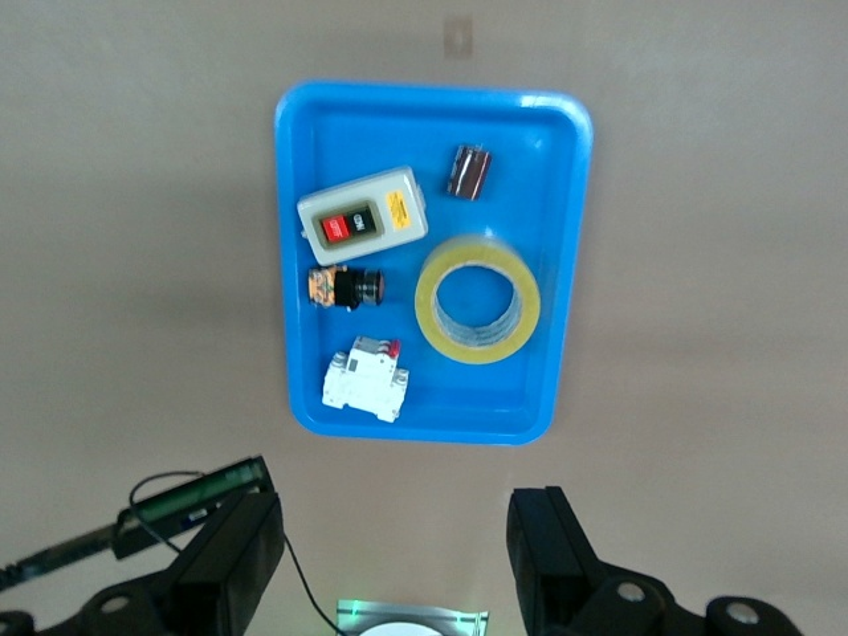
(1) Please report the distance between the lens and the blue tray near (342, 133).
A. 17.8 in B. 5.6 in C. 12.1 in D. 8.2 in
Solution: A. 17.8 in
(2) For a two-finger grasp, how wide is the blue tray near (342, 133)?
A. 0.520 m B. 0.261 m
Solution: B. 0.261 m
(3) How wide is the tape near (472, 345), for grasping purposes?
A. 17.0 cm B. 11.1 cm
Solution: B. 11.1 cm
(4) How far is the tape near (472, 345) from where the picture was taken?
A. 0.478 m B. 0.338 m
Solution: A. 0.478 m
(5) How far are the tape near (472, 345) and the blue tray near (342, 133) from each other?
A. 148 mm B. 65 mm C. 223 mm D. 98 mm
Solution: C. 223 mm
